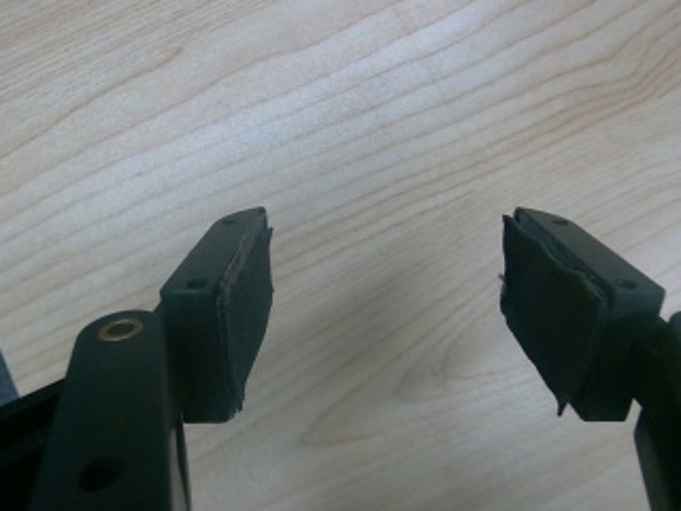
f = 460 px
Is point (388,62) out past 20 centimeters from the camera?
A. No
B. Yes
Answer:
A.
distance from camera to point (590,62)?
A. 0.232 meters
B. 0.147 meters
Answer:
B.
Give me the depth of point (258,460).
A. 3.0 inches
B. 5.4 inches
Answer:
B.
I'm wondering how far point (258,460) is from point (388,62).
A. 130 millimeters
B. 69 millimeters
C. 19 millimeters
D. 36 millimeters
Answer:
A.
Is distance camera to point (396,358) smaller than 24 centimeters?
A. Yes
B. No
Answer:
A.
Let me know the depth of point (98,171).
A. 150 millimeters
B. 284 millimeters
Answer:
A.
